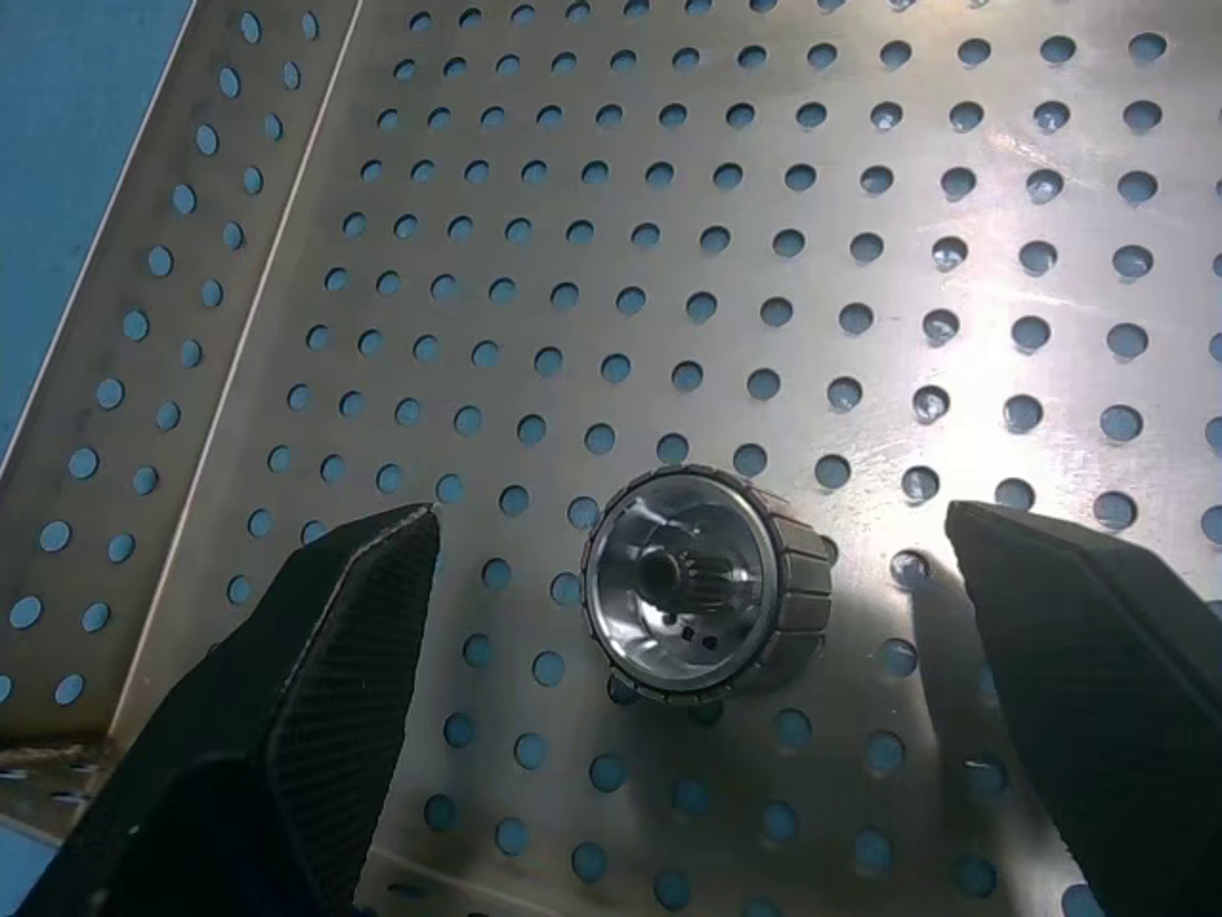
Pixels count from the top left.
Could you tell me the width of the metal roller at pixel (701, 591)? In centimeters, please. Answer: 3.9cm
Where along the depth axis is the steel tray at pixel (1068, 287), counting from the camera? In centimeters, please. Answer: 13.0cm
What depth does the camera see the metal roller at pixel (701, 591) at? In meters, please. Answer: 0.108m
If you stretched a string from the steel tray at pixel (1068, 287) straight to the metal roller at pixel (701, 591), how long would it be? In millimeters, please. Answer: 86mm
